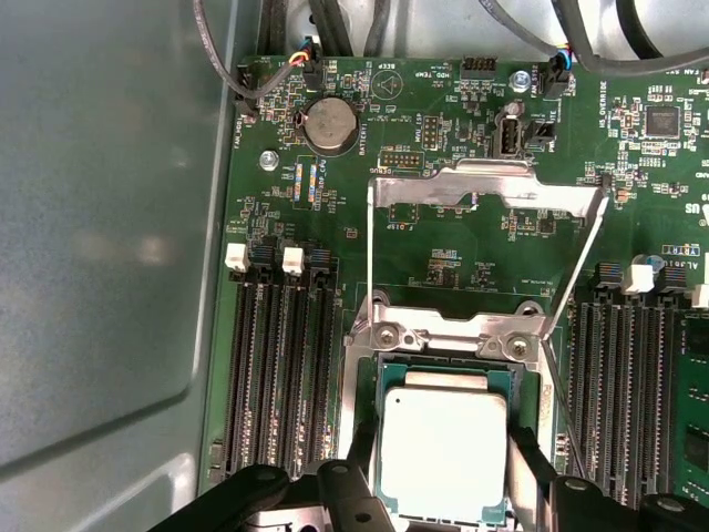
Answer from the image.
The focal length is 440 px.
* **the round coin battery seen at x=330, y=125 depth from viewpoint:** 16.5 centimeters
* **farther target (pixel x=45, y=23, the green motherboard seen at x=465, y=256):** The green motherboard seen at x=465, y=256
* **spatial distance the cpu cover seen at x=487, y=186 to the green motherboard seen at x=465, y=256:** 5.2 centimeters
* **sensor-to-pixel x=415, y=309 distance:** 15.0 centimeters
